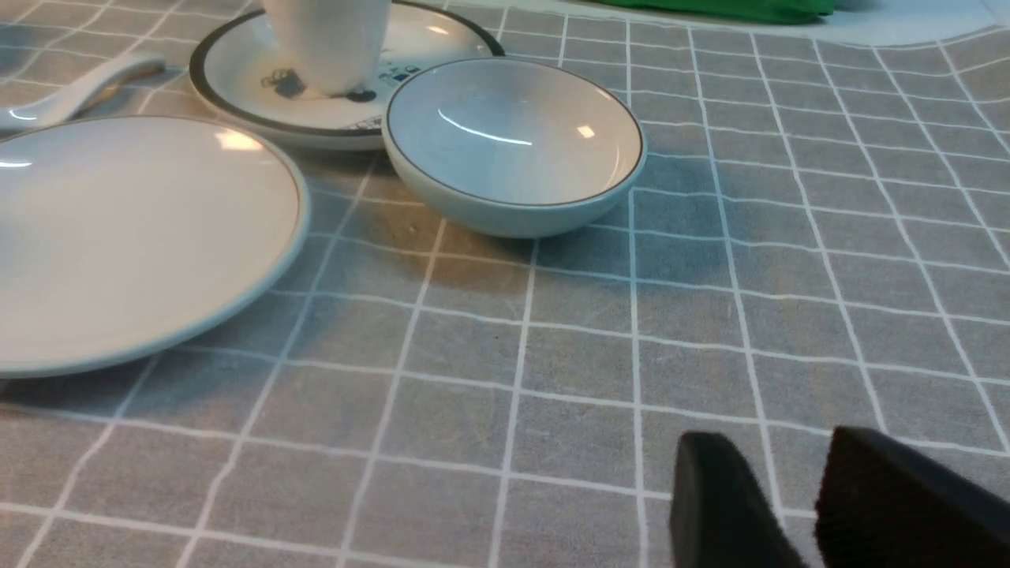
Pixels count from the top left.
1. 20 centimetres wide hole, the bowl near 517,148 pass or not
yep
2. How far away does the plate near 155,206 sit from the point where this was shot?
34.7 centimetres from the camera.
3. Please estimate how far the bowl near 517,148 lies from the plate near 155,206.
18.4 centimetres or so.
